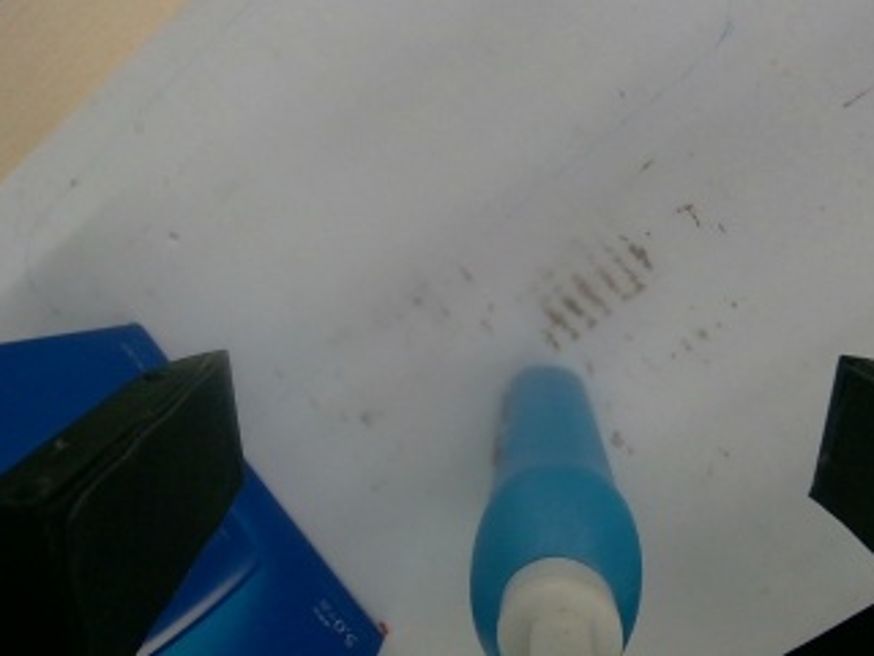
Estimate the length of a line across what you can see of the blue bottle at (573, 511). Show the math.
True size: about 4.3 cm
Edge pixels: (487, 511), (626, 511)
Size in pixels = 626 - 487 = 139 px
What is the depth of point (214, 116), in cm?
33.7
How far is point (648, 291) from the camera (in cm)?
32.3
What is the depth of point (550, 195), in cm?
32.2
